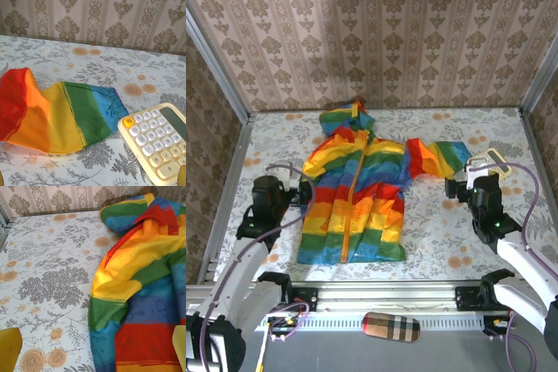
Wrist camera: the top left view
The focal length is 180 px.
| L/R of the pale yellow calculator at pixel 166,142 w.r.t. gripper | Right. |
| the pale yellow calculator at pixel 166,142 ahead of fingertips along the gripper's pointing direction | 0.158 metres. |
